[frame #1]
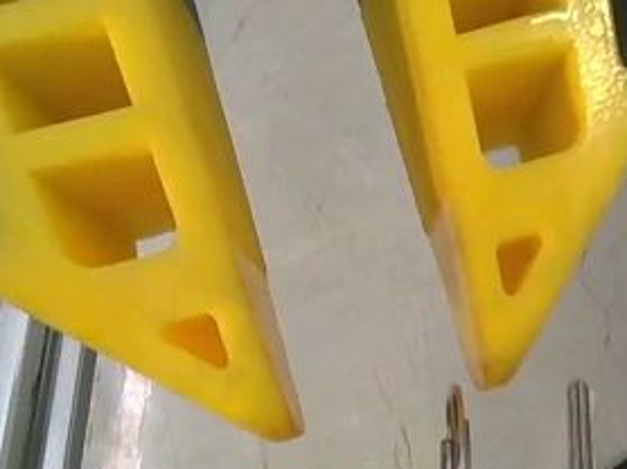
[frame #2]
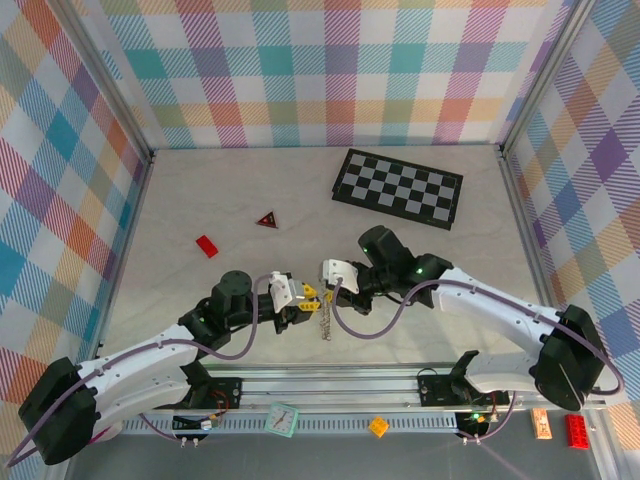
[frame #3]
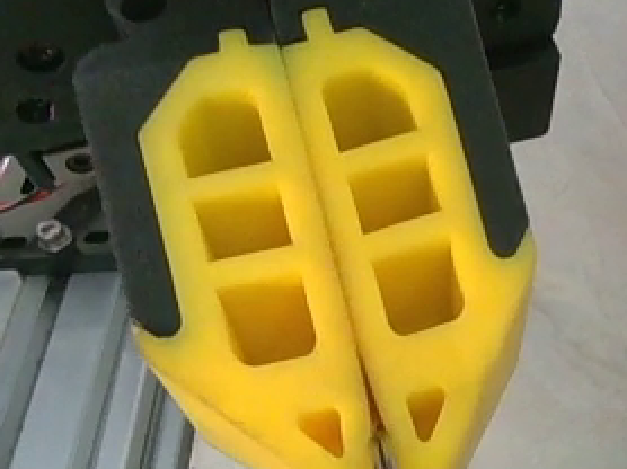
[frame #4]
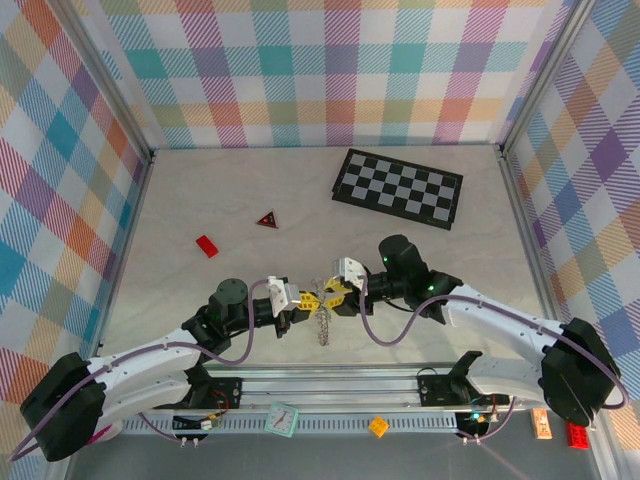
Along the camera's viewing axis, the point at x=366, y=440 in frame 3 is 105 millimetres out.
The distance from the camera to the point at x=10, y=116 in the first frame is 83 millimetres.
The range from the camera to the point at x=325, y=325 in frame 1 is 270 millimetres.
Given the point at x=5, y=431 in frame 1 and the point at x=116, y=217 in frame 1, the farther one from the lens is the point at x=5, y=431 in frame 1.
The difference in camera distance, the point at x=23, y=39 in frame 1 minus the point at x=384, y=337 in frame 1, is -185 millimetres.
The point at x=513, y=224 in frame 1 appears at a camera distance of 84 millimetres.
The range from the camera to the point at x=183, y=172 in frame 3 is 111 millimetres.
